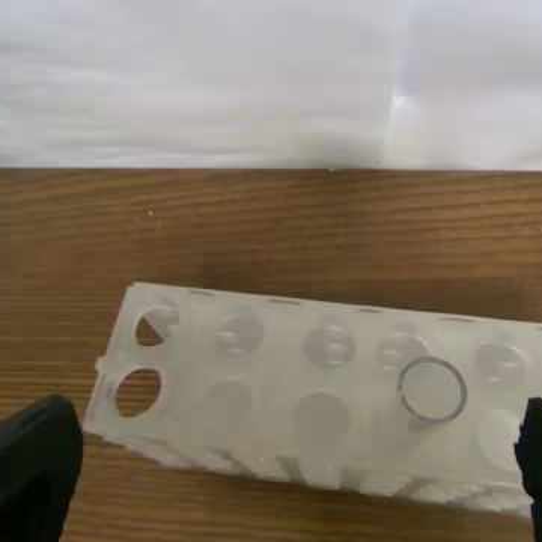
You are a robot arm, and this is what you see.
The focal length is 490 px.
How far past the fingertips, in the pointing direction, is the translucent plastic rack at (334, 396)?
4.6 cm
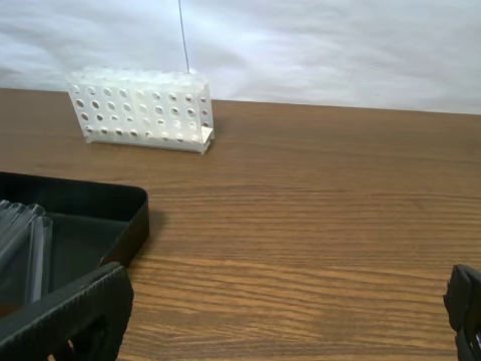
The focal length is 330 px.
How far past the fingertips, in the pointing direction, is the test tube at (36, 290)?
9.2 cm
